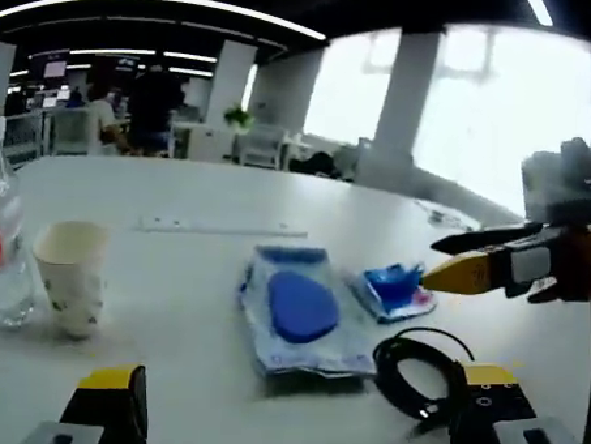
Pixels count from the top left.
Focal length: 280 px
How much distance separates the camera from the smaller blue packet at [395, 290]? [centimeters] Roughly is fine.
Roughly 35 centimetres.

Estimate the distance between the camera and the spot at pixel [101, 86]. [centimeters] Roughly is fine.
Roughly 220 centimetres.

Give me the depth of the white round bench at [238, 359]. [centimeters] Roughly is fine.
Roughly 20 centimetres.

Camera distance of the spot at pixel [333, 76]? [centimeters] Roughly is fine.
Roughly 385 centimetres.

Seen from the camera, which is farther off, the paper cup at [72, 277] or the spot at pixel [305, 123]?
The spot at pixel [305, 123].

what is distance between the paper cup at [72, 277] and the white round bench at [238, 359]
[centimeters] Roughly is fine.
Roughly 15 centimetres.

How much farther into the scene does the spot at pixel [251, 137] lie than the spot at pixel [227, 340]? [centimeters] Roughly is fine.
Roughly 301 centimetres.

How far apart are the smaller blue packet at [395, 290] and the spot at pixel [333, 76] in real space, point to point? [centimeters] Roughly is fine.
Roughly 424 centimetres.

